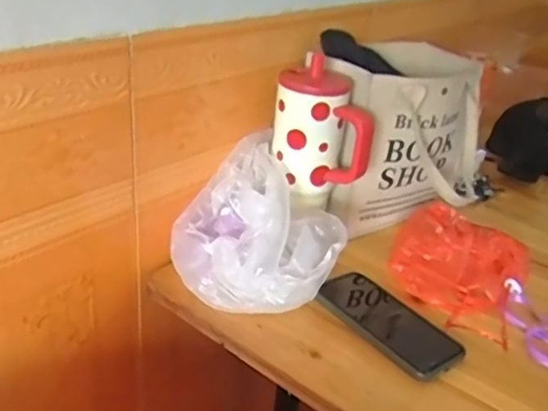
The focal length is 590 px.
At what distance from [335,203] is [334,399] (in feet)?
0.988

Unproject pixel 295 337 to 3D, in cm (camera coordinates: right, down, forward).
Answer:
(2.3, 13.9, 62.2)

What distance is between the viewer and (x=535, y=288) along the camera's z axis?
0.728 metres

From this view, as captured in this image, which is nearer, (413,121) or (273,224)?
(273,224)

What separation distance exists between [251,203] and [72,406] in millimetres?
314

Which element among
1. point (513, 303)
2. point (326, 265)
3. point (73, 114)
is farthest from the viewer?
point (513, 303)

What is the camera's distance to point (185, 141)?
2.174 feet

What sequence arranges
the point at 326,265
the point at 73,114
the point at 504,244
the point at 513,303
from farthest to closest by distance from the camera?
the point at 504,244 > the point at 513,303 > the point at 326,265 > the point at 73,114

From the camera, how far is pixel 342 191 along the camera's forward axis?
76.5 centimetres

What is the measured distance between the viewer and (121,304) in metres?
0.684

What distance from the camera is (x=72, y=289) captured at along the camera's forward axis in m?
0.624

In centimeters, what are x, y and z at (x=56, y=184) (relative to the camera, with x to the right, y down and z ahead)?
(-20.7, -2.0, 56.8)

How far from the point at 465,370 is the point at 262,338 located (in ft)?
0.678

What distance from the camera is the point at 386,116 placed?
759 millimetres

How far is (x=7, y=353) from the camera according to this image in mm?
591

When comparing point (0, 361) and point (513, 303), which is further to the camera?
point (513, 303)

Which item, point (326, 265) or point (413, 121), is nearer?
point (326, 265)

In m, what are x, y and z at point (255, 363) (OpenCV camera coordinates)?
(-0.018, 0.157, 0.592)

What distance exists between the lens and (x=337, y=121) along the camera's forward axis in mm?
698

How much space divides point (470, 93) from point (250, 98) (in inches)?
11.58

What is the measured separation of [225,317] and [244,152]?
217mm

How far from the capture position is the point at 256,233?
2.088 feet

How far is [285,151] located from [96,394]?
370mm
